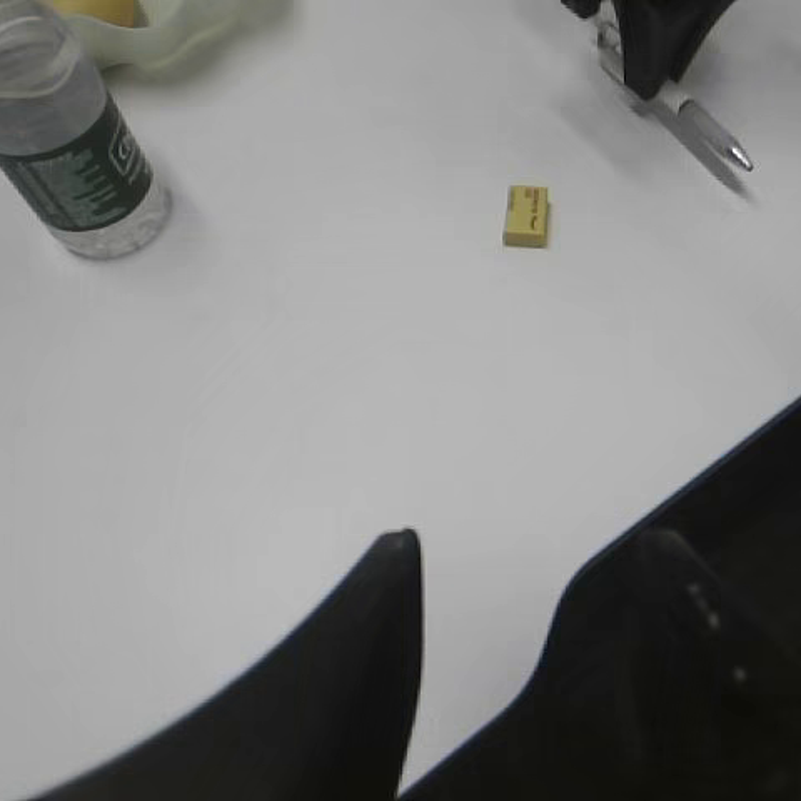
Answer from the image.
When the eraser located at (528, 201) and the bottle located at (49, 124) are slid together sideways, which edge of the bottle located at (49, 124) makes contact, left or right?
(a) left
(b) right
-> (b)
If the camera image were flipped horizontally, on which side of the eraser would the bottle located at (49, 124) appear, right or left?
(a) right
(b) left
-> (a)
